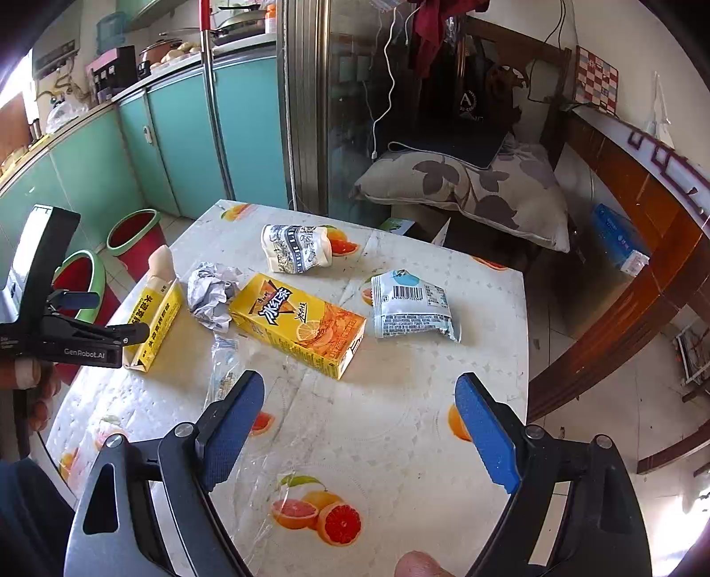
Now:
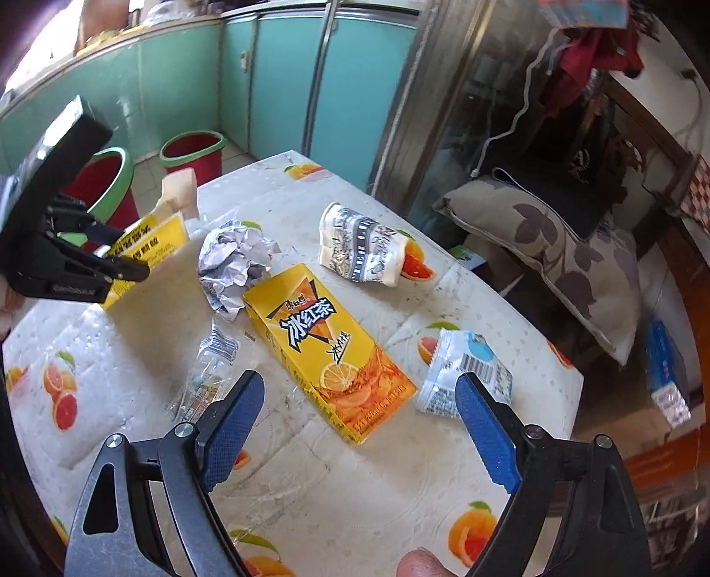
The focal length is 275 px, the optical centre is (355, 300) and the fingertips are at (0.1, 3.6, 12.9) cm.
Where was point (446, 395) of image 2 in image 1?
[392, 319]
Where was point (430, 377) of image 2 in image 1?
[377, 312]
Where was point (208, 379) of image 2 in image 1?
[225, 374]
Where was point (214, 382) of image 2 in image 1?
[230, 374]
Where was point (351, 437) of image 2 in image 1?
[331, 364]
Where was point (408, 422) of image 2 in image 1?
[376, 350]
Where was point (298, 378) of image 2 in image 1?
[283, 343]
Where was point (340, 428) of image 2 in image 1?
[321, 361]
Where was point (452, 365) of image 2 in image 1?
[388, 297]
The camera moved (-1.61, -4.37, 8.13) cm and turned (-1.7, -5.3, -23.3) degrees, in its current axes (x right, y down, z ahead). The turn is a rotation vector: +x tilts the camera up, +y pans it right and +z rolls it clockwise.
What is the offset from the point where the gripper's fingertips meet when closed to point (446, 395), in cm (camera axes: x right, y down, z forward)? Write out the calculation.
In image 1: (392, 319)
Lens distortion: too large to triangulate
Estimated depth ≈ 19.6 cm
Right of the camera ≈ 7.0 cm
Down from the camera ≈ 7.4 cm
From the fingertips = (right, down, depth) - fingertips = (7.0, 7.4, 19.6) - (0.1, 3.6, 12.9) = (6.9, 3.8, 6.7) cm
Between the fingers? no
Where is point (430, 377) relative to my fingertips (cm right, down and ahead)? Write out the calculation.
In image 1: (377, 312)
Lens distortion: too large to triangulate
Estimated depth ≈ 20.6 cm
Right of the camera ≈ 5.9 cm
Down from the camera ≈ 6.2 cm
From the fingertips = (right, down, depth) - fingertips = (5.9, 6.2, 20.6) - (0.1, 3.6, 12.9) = (5.8, 2.6, 7.7) cm
Between the fingers? no
